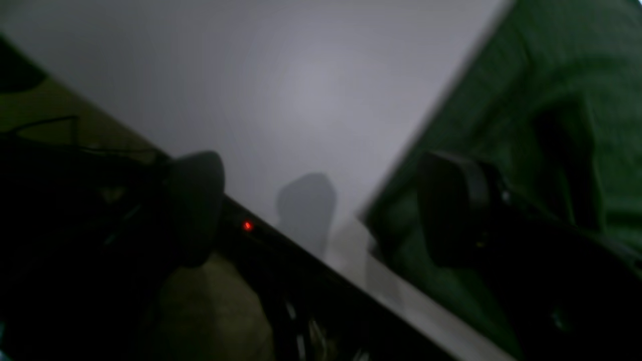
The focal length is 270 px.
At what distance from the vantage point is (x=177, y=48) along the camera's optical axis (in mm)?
168

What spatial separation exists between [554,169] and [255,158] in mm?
214

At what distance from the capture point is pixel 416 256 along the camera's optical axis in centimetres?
18.2

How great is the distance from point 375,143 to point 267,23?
0.341 ft

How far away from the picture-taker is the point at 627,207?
0.20 meters

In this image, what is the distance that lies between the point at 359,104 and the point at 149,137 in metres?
0.13

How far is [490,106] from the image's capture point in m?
0.20

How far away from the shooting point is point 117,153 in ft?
0.54

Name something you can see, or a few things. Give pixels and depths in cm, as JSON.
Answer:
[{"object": "t-shirt", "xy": [551, 100], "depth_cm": 19.9}]

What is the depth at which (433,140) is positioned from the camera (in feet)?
0.62

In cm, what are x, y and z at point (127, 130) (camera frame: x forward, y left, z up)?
(16.4, 12.1, 3.2)

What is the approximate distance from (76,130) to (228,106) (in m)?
0.09

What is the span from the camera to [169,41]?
0.17 metres

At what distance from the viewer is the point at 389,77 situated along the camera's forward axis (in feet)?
0.61

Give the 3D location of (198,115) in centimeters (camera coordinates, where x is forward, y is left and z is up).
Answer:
(17.0, 8.0, 4.3)
